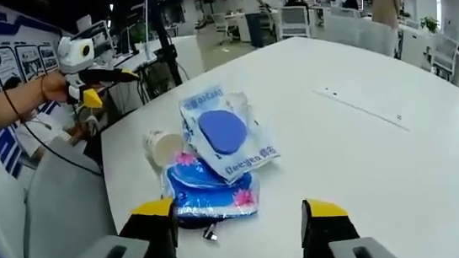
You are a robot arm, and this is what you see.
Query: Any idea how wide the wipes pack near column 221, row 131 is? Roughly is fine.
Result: 13 centimeters
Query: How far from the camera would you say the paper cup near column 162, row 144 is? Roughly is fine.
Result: 31 centimeters
